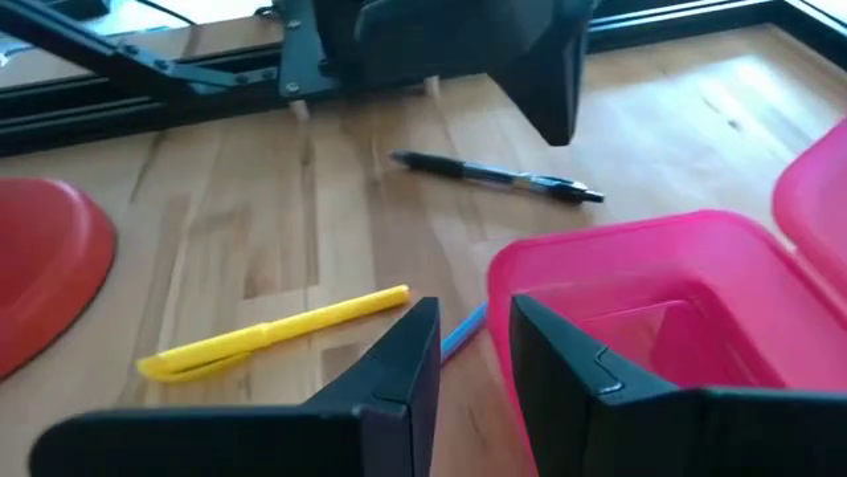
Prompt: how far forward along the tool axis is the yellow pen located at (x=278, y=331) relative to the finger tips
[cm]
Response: 9.5

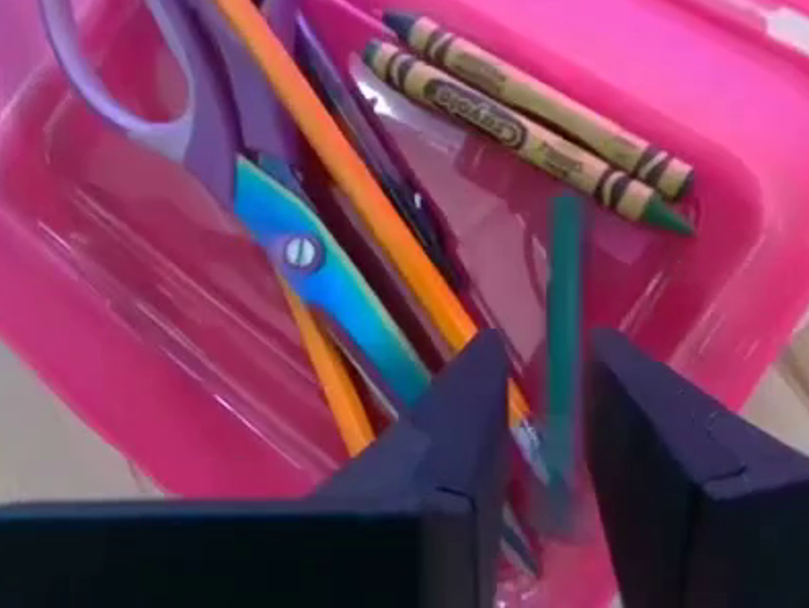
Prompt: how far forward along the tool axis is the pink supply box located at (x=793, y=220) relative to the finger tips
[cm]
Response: 4.0

